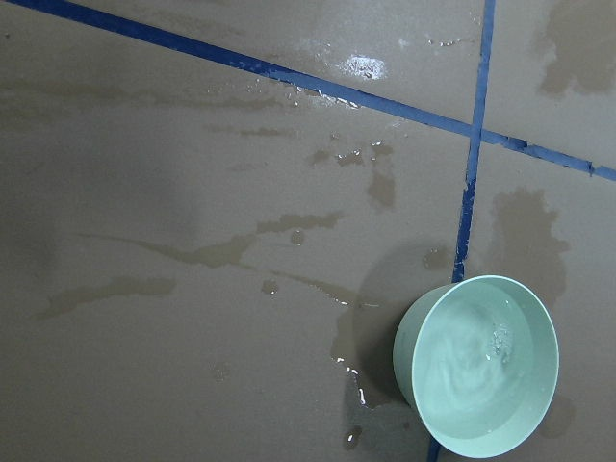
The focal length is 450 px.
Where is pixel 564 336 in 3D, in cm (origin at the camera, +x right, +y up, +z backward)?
(21.5, -8.7, -37.6)

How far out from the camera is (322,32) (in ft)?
1.016

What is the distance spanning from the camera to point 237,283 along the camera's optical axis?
285 mm

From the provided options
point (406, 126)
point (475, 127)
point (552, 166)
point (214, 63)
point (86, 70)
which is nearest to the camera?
point (86, 70)

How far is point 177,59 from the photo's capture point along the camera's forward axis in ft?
0.907

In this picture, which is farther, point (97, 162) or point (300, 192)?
point (300, 192)

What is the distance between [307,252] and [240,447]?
0.131m

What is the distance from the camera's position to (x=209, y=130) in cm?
28.2

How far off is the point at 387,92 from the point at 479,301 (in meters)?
0.167

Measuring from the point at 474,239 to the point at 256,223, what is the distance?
17.3 cm

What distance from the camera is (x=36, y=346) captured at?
0.809ft

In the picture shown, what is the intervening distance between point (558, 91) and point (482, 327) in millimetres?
214

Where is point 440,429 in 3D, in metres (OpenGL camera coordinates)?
(0.090, -0.134, -0.304)

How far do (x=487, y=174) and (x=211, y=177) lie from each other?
215 mm

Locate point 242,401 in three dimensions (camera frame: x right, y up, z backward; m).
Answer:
(-0.042, -0.107, -0.284)

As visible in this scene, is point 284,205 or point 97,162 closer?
point 97,162

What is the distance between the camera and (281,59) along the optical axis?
299 mm

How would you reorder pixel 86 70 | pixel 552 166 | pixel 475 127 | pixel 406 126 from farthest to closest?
pixel 552 166 > pixel 475 127 > pixel 406 126 > pixel 86 70

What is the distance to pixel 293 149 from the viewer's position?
0.300 metres

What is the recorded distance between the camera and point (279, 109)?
297 millimetres

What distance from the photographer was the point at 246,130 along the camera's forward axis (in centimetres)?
29.0

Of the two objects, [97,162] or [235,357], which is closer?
[97,162]

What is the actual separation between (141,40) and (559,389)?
1.342ft
